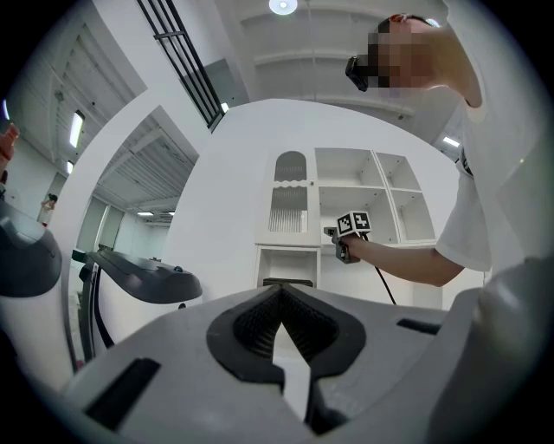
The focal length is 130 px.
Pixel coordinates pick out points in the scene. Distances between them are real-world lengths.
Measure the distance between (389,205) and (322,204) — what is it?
392mm

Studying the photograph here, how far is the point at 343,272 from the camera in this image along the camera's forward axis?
708mm

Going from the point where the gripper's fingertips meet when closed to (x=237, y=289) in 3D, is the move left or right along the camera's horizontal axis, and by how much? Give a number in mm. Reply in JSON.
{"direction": "left", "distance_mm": 270}

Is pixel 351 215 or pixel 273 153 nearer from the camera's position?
pixel 351 215

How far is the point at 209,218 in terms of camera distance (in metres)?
1.014

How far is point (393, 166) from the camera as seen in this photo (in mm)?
767

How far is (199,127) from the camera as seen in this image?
134.3cm

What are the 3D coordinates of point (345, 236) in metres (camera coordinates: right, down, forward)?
(0.218, 0.052, 0.395)

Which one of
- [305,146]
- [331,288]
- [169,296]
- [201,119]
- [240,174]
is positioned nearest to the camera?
[169,296]

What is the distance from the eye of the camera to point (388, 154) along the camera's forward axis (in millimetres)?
688

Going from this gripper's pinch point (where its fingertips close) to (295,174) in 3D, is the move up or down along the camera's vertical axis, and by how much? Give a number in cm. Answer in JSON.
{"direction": "up", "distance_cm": 30.9}

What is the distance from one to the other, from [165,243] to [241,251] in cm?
86.3

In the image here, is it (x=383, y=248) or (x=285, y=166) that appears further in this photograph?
(x=285, y=166)

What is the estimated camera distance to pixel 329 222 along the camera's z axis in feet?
2.687

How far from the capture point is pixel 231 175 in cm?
115.7

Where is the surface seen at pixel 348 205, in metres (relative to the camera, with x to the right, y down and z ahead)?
(0.462, -0.101, 0.800)

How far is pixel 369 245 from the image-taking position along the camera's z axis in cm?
33.3

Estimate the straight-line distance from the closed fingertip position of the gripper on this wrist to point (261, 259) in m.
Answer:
0.527

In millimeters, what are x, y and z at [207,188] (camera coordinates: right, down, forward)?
(-689, -309, 1161)

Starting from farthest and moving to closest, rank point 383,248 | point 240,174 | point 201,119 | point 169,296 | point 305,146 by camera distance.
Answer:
point 201,119 > point 240,174 > point 305,146 > point 169,296 > point 383,248

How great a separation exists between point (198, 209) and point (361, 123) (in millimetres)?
2024

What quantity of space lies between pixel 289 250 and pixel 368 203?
612 millimetres

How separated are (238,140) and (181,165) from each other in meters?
1.373

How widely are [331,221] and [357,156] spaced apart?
496mm

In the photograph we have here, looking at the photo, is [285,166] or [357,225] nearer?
[357,225]

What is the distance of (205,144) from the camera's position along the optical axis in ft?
4.991

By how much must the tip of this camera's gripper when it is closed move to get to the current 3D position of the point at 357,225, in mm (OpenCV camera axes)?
(223, -40, 235)
